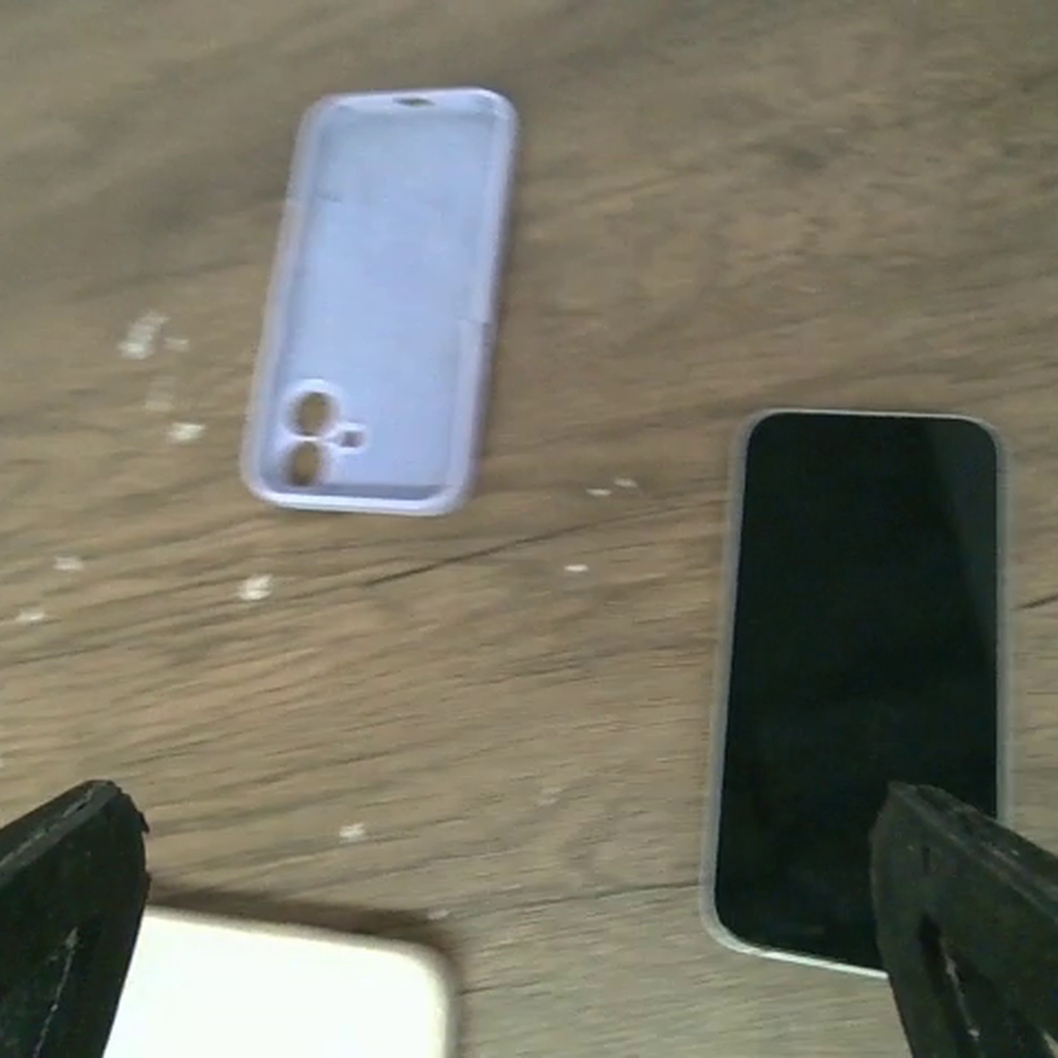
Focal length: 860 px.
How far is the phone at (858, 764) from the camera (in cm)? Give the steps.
Real size: about 14.7 cm
Edge pixels: (844, 969), (884, 413)
Size in pixels = sqrt((884 - 844)^2 + (969 - 413)^2) = 557 px
Depth = focal length * real size / size in pixels = 860 * 14.7 / 557 = 22.7 cm
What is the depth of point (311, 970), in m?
0.250
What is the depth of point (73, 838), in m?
0.080
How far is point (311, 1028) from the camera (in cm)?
24.7
